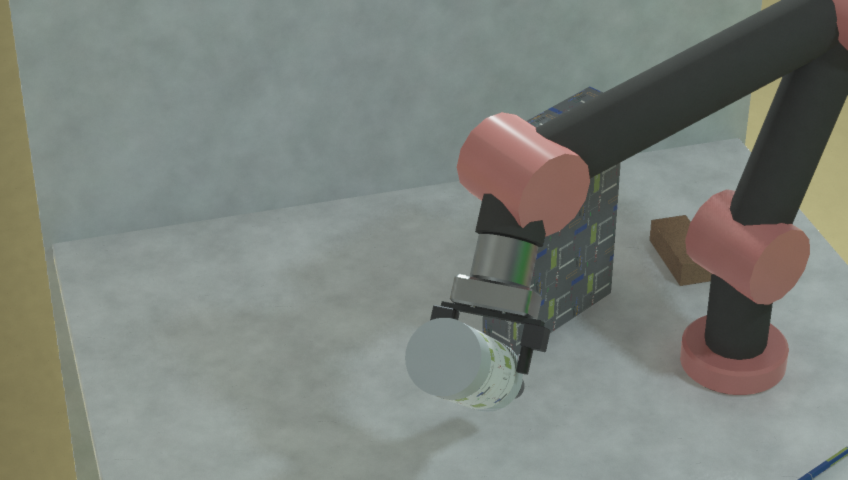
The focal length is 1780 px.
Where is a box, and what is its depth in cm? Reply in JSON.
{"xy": [674, 249], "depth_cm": 228.9}
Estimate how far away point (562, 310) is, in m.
2.194
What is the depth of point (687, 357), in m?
2.113
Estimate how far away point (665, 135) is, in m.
1.892
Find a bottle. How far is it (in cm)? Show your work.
Pixel: (463, 365)
Endpoints: (449, 400), (482, 333)
Span in the image = √((482 - 449)² + (400 - 333)²) = 75 px
Actual span ≈ 7.3 cm
Distance from the camera = focal length × actual span / span in the image = 1780 × 7.3 / 75 = 173.3 cm
